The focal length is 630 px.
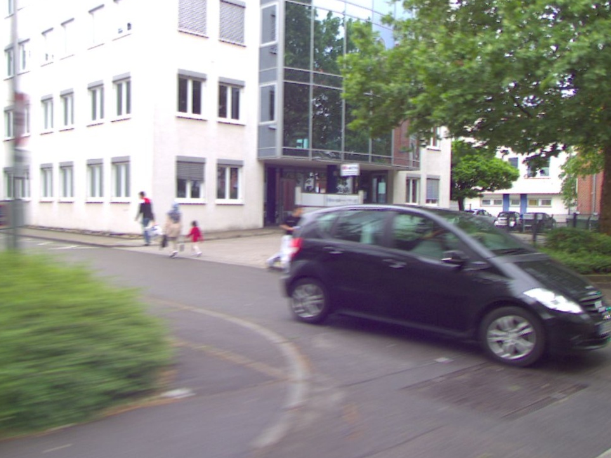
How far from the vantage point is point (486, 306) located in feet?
23.1

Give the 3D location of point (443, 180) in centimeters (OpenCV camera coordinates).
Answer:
(805, -277, 3901)

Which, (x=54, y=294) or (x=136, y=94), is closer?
(x=54, y=294)

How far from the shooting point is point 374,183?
36.2 meters

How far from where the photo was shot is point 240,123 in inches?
1046

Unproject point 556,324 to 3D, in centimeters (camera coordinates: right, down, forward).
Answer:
(241, 90, 659)

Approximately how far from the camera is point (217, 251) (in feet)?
62.3

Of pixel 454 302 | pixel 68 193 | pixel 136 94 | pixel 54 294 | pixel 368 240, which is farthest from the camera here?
pixel 68 193

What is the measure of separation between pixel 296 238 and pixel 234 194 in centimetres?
2014

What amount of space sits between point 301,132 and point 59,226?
1330 cm

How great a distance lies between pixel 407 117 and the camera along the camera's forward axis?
2183cm

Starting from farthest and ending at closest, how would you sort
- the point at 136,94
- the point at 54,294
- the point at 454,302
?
1. the point at 136,94
2. the point at 454,302
3. the point at 54,294

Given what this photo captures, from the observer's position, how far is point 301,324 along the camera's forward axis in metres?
8.11

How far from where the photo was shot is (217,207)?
84.7ft

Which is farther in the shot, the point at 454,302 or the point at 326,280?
the point at 326,280

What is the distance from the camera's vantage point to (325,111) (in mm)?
45271

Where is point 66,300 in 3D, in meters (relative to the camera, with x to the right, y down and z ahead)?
(-1.95, 0.57, 4.93)

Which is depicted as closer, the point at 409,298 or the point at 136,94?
the point at 409,298

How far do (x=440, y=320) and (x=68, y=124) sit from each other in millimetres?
24715

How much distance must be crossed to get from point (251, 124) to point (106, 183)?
669 cm

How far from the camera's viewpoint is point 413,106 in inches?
792

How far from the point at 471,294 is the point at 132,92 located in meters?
20.0

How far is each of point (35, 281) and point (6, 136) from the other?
31.1m
